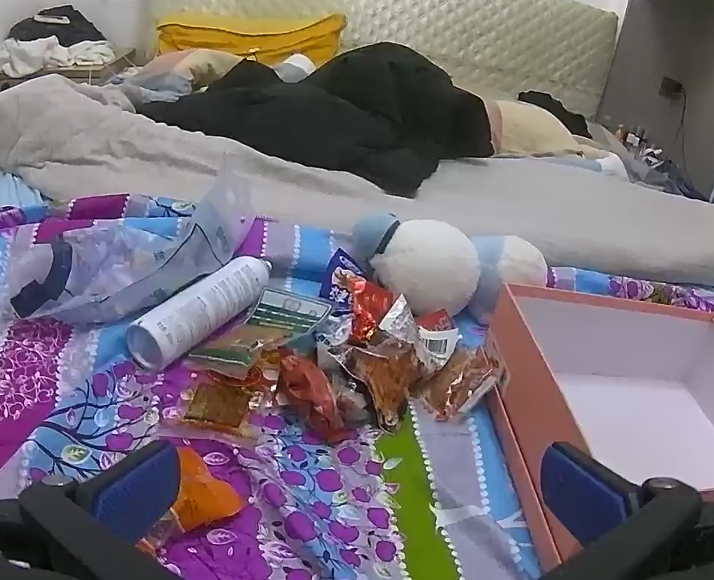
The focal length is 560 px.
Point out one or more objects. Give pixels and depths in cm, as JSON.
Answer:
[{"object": "patterned quilt", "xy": [318, 520], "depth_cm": 42.7}]

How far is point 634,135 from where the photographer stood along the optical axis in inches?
86.99

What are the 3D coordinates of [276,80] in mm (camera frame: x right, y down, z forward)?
(-165, -430, 1089)

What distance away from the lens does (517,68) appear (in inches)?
79.93

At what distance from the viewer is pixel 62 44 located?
1643 mm

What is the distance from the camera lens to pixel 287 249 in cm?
75.6

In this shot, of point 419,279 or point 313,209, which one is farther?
point 313,209

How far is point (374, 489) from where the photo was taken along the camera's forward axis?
481 mm

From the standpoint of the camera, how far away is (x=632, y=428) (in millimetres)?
613

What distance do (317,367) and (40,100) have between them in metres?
0.812

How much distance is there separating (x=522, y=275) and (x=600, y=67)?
1.805 meters

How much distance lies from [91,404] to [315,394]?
0.216 metres

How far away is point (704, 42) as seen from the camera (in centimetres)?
192.3

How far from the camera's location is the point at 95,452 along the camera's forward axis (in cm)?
44.4

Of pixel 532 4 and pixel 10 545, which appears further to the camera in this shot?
pixel 532 4

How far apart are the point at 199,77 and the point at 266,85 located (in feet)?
0.742

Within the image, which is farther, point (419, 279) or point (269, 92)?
point (269, 92)

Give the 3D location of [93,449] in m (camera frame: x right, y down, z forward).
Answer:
(-0.234, 0.139, 0.444)
